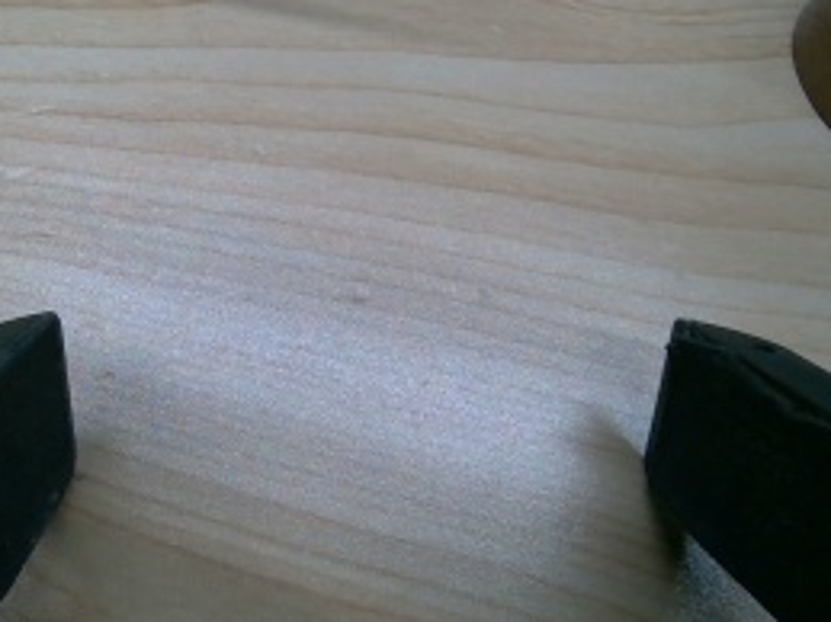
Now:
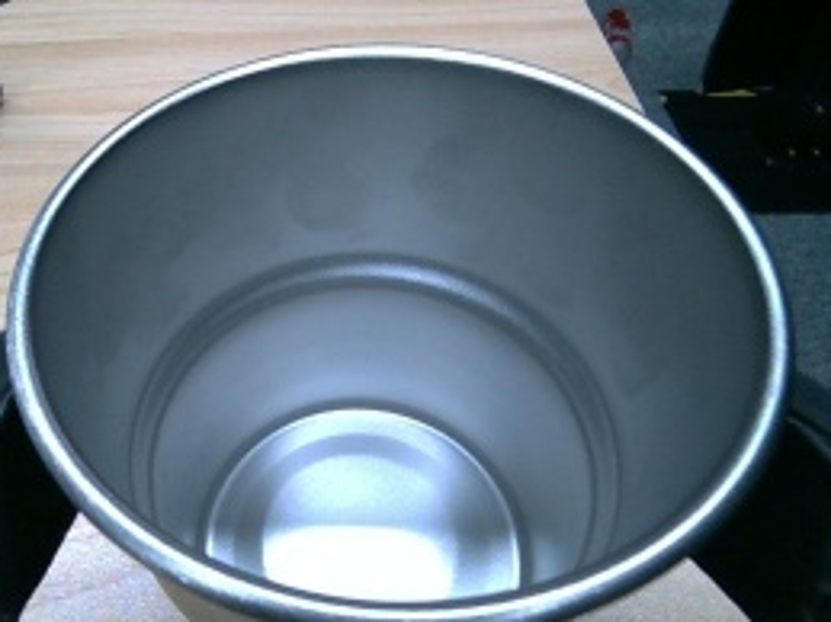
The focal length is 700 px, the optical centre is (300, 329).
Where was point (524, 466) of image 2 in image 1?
out of view
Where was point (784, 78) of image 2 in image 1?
out of view
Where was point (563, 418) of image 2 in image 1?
out of view
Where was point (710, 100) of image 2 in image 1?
out of view
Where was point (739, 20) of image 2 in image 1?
out of view
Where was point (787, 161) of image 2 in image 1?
out of view
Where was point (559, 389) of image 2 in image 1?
out of view
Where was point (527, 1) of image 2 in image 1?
out of view
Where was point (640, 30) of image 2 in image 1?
out of view
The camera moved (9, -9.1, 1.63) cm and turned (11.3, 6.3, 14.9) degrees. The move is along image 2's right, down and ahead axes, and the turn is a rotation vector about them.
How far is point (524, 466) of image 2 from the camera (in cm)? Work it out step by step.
Same point in image 1: out of view, so can't triangulate
Depth by eye ~ 10.6 cm
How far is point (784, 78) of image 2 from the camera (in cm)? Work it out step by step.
Same point in image 1: out of view, so can't triangulate
Depth by eye ~ 103.7 cm
